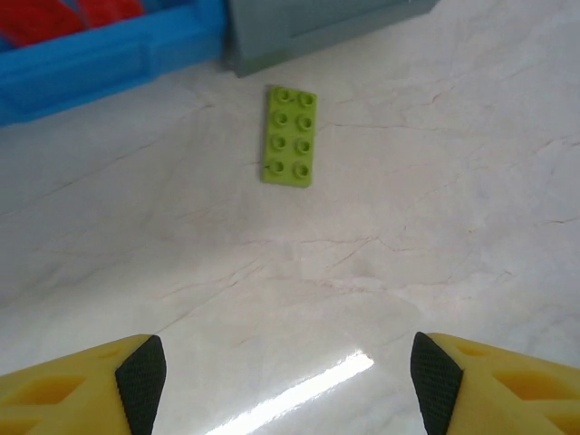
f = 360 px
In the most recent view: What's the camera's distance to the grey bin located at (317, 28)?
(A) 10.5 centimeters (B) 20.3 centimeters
B
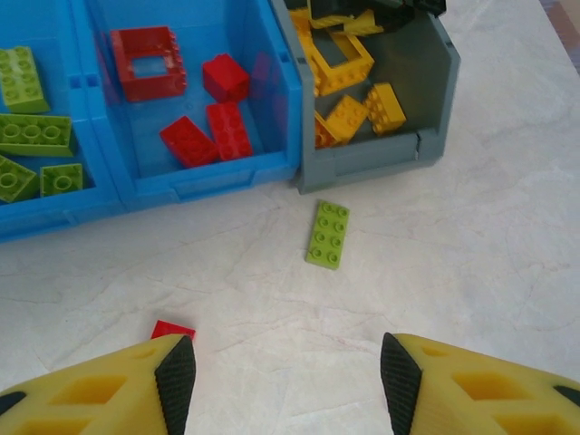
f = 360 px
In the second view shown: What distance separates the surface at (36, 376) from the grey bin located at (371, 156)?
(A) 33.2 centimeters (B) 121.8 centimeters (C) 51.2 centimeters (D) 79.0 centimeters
A
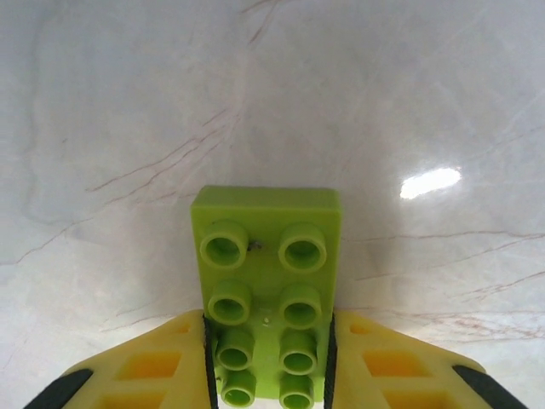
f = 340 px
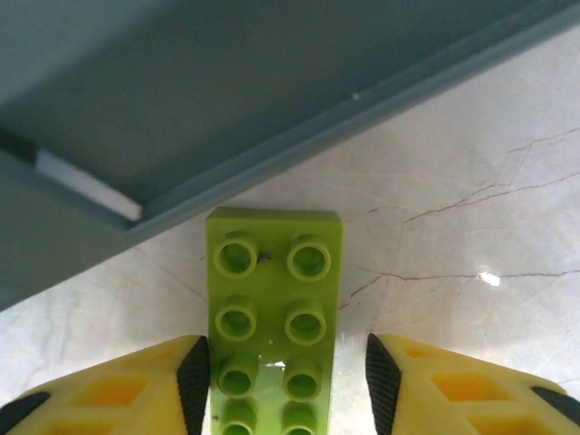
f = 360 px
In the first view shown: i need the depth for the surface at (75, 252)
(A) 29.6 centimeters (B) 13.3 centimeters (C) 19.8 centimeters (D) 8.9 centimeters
C
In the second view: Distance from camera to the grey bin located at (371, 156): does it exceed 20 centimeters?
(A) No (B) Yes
B
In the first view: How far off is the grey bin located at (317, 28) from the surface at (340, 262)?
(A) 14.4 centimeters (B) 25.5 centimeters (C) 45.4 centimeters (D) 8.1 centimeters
A
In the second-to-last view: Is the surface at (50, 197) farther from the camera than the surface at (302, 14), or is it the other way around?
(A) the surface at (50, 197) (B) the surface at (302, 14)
A
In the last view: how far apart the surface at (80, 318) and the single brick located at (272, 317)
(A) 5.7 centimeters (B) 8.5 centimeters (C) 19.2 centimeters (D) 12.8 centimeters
A
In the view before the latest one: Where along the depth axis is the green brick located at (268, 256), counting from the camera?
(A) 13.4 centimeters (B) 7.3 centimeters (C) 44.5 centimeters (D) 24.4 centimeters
B
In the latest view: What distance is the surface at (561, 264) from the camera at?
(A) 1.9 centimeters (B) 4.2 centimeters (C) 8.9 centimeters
C
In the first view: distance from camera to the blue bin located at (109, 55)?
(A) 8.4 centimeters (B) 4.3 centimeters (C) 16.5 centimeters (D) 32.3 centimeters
C
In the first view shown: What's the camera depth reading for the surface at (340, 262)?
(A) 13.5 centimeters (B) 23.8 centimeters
B
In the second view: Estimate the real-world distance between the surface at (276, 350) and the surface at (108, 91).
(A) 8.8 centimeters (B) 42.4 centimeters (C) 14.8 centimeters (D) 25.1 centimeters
D
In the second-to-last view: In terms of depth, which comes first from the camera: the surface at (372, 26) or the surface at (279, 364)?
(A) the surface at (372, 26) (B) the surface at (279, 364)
A
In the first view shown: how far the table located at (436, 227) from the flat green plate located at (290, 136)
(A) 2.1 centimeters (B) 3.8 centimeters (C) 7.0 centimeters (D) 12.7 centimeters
D
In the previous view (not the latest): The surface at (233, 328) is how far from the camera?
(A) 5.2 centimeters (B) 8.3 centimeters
B
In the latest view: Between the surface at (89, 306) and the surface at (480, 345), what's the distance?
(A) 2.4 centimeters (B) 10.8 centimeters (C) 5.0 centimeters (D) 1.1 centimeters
B
